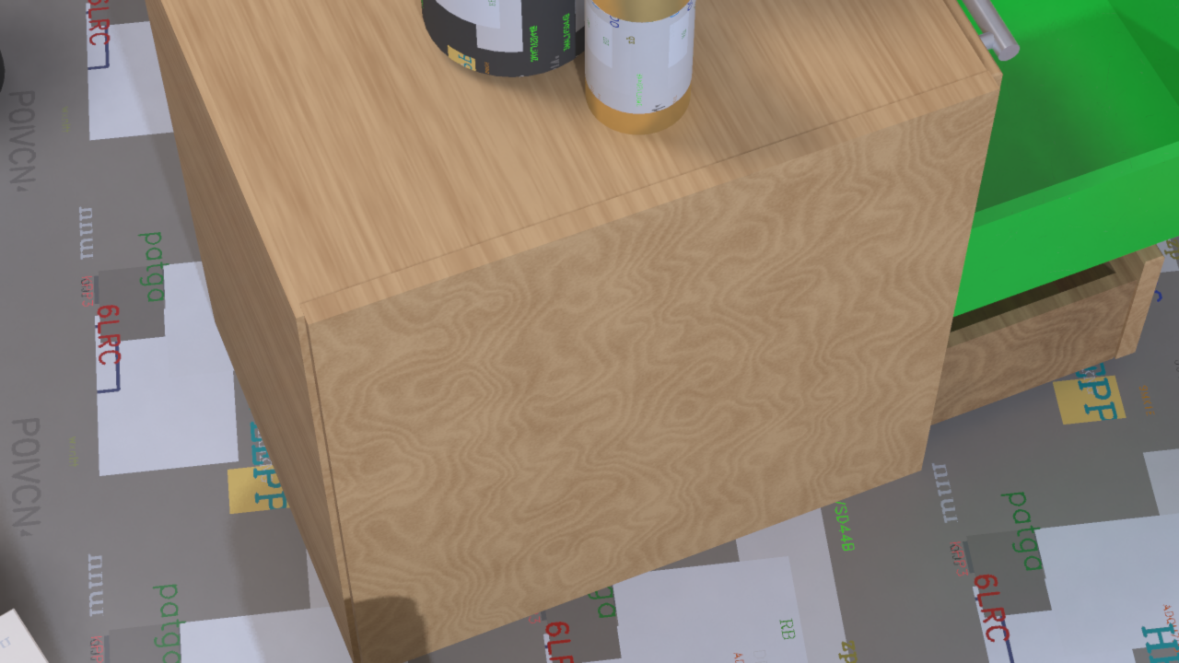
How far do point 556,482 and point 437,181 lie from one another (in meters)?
0.211

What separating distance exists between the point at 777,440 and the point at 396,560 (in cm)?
20.3

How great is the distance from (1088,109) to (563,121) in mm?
384

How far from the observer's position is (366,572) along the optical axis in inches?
50.77

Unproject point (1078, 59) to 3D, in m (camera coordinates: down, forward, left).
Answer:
(-0.145, 1.442, -0.261)

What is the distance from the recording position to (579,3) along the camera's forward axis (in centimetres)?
113.9

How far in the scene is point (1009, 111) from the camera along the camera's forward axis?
56.01 inches

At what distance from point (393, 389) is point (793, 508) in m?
0.325

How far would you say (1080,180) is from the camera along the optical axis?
1308 mm

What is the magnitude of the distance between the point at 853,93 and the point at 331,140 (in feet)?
0.739

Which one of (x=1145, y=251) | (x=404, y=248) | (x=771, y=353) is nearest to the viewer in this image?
(x=404, y=248)

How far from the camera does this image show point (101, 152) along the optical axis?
155.8 centimetres

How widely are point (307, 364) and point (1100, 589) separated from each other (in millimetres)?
486

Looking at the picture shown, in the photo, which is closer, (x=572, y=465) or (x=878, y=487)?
(x=572, y=465)

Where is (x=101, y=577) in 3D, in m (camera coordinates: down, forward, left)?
(0.129, 1.410, 0.255)

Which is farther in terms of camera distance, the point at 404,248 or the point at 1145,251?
the point at 1145,251

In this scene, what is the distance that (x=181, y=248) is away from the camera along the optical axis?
1522mm

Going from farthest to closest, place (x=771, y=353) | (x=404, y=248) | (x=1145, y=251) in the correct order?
(x=1145, y=251), (x=771, y=353), (x=404, y=248)

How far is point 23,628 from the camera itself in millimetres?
1176

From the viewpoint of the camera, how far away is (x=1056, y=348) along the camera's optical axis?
1.433 metres

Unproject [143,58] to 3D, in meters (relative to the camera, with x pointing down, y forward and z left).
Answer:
(-0.161, 1.595, 0.264)

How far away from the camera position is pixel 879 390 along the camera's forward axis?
53.13 inches
